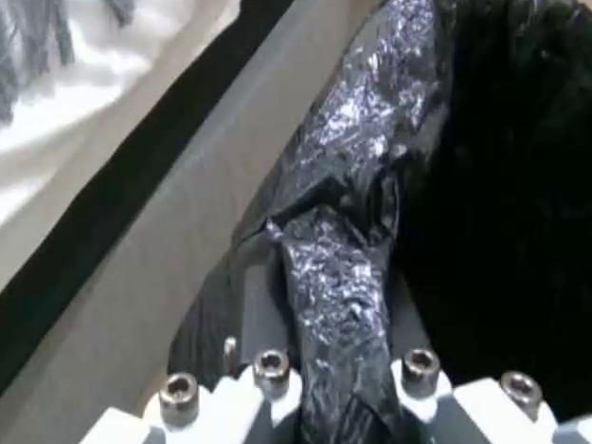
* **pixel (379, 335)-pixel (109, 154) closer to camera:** pixel (379, 335)
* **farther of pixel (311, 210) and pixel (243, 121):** pixel (243, 121)
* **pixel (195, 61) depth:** 55cm
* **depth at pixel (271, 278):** 11cm
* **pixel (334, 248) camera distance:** 11cm
